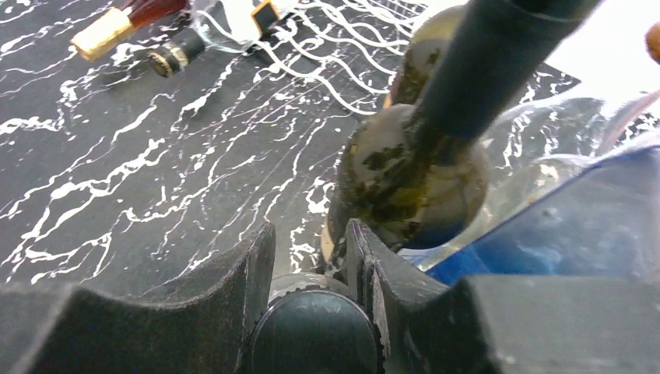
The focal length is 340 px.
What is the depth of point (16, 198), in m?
0.33
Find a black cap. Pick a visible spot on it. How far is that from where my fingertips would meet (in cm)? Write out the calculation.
Where the fingertips would meet: at (312, 230), depth ≈ 14.9 cm
Black cap: at (170, 58), depth ≈ 34.6 cm
Ahead = object depth − fingertip depth = 34.6 − 14.9 = 19.7 cm
Right of the fingertips ≈ -15.7 cm
Down from the fingertips ≈ -15.4 cm
Distance = √(ahead² + right² + down²) = √(19.7² + (-15.7)² + (-15.4)²) = 29.5 cm
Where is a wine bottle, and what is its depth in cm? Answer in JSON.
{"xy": [124, 25], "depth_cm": 38.5}
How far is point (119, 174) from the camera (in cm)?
34.8
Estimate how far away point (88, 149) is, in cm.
35.7
